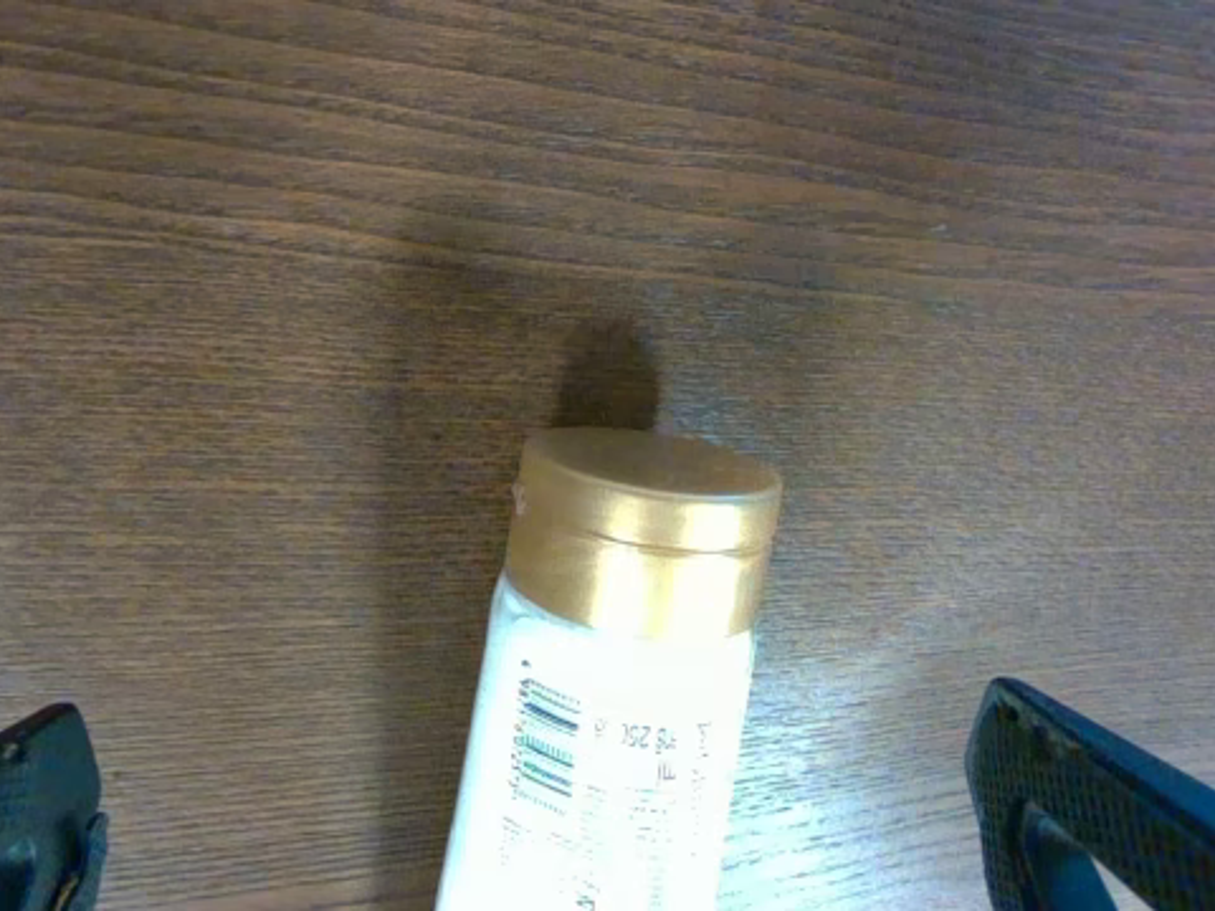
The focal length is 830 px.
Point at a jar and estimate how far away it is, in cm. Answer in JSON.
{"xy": [598, 780], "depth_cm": 14.4}
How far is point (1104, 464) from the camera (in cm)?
21.0
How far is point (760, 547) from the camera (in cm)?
14.0
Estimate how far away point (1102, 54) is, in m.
0.179
